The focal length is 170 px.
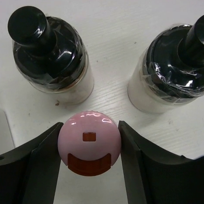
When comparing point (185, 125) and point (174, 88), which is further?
point (185, 125)

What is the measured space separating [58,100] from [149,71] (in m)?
0.135

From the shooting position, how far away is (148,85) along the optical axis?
0.473 ft

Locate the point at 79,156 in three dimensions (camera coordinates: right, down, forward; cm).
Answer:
(-1.6, 3.7, 11.7)

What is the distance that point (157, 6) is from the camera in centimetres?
25.8

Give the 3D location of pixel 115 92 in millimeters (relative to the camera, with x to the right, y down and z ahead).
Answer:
(18, -13, 238)

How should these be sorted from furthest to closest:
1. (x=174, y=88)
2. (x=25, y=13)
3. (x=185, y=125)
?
1. (x=185, y=125)
2. (x=174, y=88)
3. (x=25, y=13)

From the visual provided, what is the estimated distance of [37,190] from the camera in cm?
7.9

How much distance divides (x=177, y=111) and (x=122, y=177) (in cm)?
11.3

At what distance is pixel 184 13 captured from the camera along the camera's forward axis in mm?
255

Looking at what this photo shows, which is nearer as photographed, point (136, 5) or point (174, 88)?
point (174, 88)

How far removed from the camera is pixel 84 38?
25.3cm

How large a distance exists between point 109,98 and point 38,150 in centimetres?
16.1

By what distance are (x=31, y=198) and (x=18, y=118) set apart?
0.608 ft

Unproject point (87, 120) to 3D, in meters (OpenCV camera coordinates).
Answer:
(-0.010, 0.013, 0.120)

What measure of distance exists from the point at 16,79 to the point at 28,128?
0.074 m

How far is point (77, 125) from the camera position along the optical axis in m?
0.119

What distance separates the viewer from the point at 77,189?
218 millimetres

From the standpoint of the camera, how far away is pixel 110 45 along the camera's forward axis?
0.249 metres

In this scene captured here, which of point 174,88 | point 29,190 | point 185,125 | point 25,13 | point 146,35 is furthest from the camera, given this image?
point 146,35

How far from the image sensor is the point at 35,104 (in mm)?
238

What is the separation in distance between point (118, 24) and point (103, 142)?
7.84 inches

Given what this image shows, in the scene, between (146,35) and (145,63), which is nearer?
(145,63)
